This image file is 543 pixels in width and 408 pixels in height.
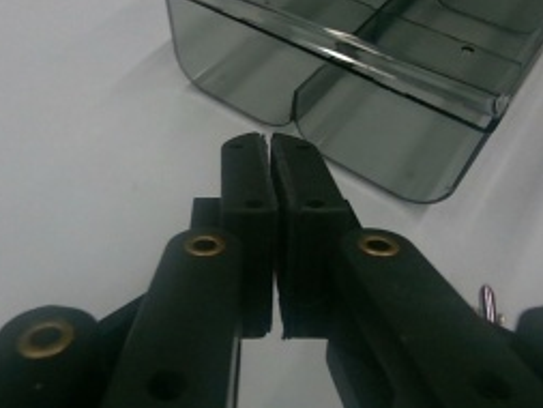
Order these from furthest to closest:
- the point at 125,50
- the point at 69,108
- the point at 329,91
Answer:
the point at 125,50 → the point at 69,108 → the point at 329,91

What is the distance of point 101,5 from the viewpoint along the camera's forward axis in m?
0.239

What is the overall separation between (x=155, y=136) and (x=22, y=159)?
5.3cm

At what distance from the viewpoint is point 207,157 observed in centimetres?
18.1

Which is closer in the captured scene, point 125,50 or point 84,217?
point 84,217

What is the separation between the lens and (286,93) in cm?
16.6

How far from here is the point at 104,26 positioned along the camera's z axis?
0.746 ft

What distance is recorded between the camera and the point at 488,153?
0.186m

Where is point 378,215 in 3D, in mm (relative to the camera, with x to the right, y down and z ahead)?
(37, 4, 168)

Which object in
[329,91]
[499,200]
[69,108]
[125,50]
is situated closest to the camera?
[329,91]

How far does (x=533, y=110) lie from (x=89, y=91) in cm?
19.0

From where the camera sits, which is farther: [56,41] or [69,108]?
[56,41]

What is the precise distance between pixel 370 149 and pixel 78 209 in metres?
0.106

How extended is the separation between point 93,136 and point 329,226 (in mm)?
137

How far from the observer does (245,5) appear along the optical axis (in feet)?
0.513

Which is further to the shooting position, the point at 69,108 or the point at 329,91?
the point at 69,108

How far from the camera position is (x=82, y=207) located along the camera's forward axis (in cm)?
16.5

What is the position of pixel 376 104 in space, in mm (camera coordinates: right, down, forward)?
(32, -31, 144)

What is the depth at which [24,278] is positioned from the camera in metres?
0.148

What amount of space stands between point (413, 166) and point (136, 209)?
9.6 cm

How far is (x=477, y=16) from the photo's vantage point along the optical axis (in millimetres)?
228

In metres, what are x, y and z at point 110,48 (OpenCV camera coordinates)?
(-0.078, -0.076, 0.218)
